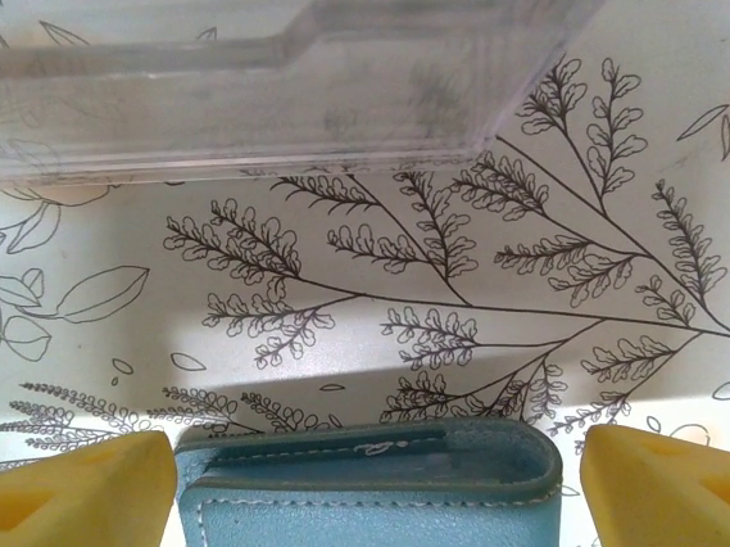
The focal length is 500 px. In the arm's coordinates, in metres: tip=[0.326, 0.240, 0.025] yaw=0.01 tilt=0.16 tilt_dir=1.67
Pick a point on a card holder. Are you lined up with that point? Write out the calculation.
Card holder: pixel (370, 511)
Spot straight below the gripper: (379, 431)
Offset right in the picture ~ -0.002 m
Offset up in the picture ~ -0.008 m
Picture right, in the arm's axes = (cos(yaw), sin(yaw)) = (cos(0.01), sin(0.01)) = (1.000, 0.010)
Picture up, in the arm's axes = (-sin(yaw), cos(yaw)) = (-0.010, 1.000)
Move = offset right * picture right + offset up * picture up = -0.002 * (1.000, 0.010) + (-0.008) * (-0.010, 1.000) = (-0.002, -0.008) m
Target = tip + move = (0.326, 0.240) + (-0.002, -0.008) = (0.324, 0.232) m
Distance to move = sqrt((-0.002)**2 + (-0.008)**2) = 0.008 m
Lined up (within 0.02 m)? 0.008 < 0.02, so yes
